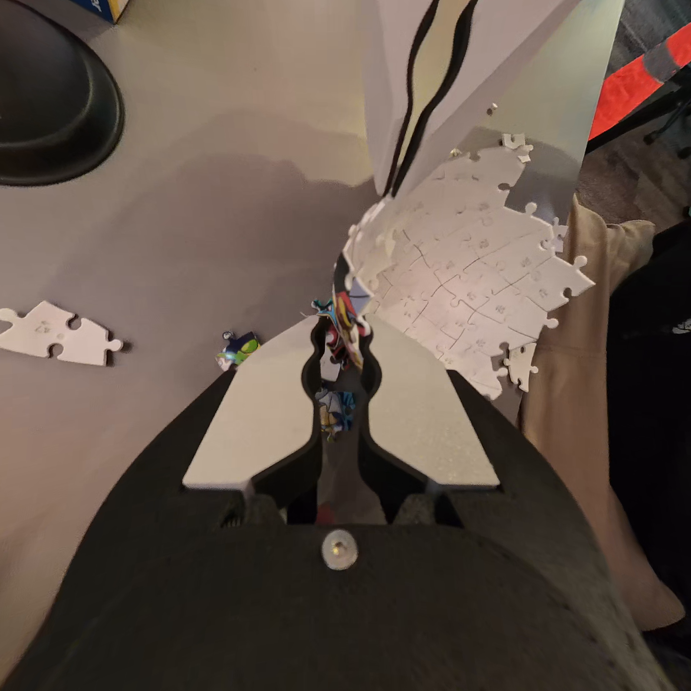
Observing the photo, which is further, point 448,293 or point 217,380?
point 448,293

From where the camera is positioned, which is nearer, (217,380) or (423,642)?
(423,642)

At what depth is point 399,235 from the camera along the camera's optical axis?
160 mm

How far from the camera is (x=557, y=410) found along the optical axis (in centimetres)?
27.0

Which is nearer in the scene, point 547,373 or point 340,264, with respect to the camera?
point 340,264

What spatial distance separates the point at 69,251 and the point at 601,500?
0.403 m

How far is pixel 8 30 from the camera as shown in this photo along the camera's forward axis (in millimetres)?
128

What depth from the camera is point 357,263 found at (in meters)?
0.122

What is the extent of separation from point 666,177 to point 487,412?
9.208 ft

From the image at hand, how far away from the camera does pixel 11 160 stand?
12.7 centimetres

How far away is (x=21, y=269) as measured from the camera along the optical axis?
131mm

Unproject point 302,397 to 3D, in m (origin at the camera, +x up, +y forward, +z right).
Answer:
(-0.014, 0.084, -0.012)

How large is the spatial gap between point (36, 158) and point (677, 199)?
2909 millimetres

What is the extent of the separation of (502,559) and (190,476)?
0.198ft

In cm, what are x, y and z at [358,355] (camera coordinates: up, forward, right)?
(-0.4, 11.7, 0.5)

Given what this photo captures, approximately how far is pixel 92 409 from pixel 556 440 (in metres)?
0.327

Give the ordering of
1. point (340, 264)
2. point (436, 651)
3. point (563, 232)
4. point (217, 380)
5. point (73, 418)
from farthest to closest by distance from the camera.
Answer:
point (563, 232) > point (73, 418) > point (340, 264) > point (217, 380) > point (436, 651)

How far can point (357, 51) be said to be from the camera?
0.215 meters

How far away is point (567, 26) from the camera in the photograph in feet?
1.061

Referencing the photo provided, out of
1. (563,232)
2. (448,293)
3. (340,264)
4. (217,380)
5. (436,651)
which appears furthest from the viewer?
(563,232)

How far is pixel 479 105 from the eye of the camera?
89 mm

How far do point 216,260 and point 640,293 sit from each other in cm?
38.0

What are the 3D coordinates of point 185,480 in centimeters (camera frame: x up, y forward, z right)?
(-2.8, 6.3, -3.4)
